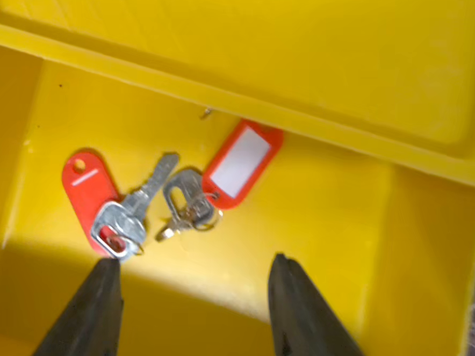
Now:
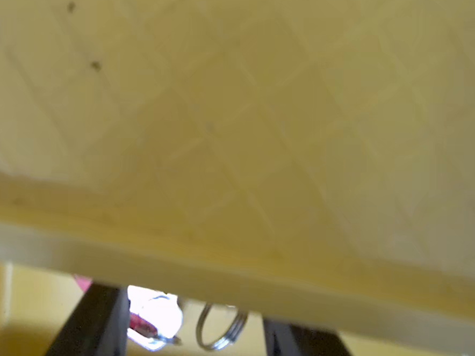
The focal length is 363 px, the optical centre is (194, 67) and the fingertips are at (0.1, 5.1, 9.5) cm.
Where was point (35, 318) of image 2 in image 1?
[30, 237]
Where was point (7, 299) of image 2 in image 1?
[12, 218]
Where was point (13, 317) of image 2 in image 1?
[13, 234]
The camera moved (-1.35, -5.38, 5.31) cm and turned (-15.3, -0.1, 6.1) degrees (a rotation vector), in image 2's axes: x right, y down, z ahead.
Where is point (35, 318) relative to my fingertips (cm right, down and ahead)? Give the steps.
Match in image 1: (30, 237)
Lens distortion: small
Corrected for the turn = (30, 237) rotated by (15.3, 0.1, -6.1) degrees = (57, 144)
Parallax in y = 144 - 318 = -174 px
Pixels from centre = 144 - 67 = 77 px
Depth = (focal length * move down - pixels from centre * move ahead) / parallax = (363 * (-5.38) - 77 * 5.31) / (-174) = (-1952.94 - 408.87) / (-174) = -2361.81 / (-174) = 13.6 cm
Right of the camera ~ -5.9 cm
Down from the camera ~ 8.8 cm
From the fingertips = (right, down, depth) - fingertips = (-5.9, 8.8, 13.6) - (0.1, 5.1, 9.5) = (-6.0, 3.7, 4.1) cm
Between the fingers? no
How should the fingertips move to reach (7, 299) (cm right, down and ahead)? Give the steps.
Match in image 1: (12, 218)
Lens distortion: small
Corrected for the turn = (12, 218) rotated by (15.3, 0.1, -6.1) degrees = (37, 130)
Parallax in y = 130 - 299 = -169 px
Pixels from centre = 130 - 67 = 63 px
Depth = (focal length * move down - pixels from centre * move ahead) / parallax = (363 * (-5.38) - 63 * 5.31) / (-169) = (-1952.94 - 334.53) / (-169) = -2287.47 / (-169) = 13.5 cm
Right of the camera ~ -6.9 cm
Down from the camera ~ 8.1 cm
From the fingertips = (right, down, depth) - fingertips = (-6.9, 8.1, 13.5) - (0.1, 5.1, 9.5) = (-7.0, 3.0, 4.0) cm
Between the fingers? no
